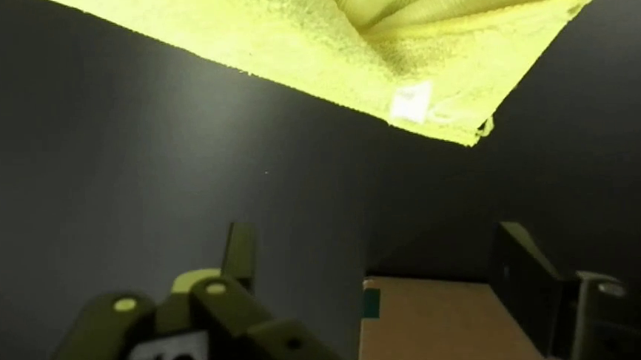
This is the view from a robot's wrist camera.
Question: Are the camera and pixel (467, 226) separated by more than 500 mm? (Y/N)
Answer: N.

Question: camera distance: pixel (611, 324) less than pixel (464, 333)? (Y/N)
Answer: Y.

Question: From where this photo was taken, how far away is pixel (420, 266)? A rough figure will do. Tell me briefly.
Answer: Approximately 404 mm.

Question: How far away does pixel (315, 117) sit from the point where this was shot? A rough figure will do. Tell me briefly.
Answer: Close to 297 mm.

